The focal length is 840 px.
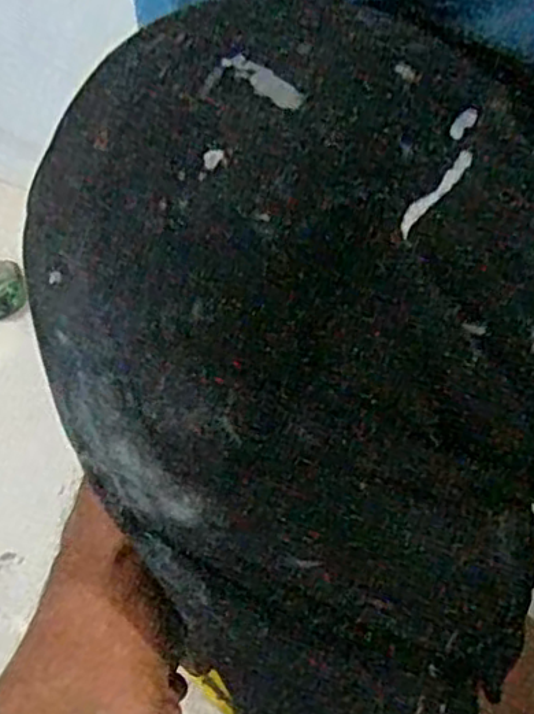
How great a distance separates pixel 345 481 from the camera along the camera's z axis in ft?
1.196

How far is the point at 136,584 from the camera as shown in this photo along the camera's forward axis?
38.2 centimetres

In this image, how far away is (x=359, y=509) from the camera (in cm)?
36.2

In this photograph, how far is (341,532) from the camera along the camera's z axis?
1.187ft

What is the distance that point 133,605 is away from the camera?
1.240ft

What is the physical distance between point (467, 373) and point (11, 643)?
0.427 meters

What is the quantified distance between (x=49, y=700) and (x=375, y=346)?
21.9 cm

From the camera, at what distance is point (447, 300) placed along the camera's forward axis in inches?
14.18

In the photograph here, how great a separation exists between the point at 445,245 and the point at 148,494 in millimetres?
189

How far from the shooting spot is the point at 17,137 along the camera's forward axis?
123.0 centimetres

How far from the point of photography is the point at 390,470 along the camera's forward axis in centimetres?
36.4

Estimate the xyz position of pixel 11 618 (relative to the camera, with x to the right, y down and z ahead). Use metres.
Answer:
(-0.197, 0.202, 0.631)

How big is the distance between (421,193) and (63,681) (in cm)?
26.6

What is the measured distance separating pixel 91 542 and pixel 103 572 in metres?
0.019

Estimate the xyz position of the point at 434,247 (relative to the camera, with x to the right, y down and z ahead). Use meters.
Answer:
(0.069, -0.045, 0.354)

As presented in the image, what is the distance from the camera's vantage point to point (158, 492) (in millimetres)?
216

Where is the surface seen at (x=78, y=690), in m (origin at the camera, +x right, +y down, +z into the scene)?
(-0.086, 0.152, 0.372)
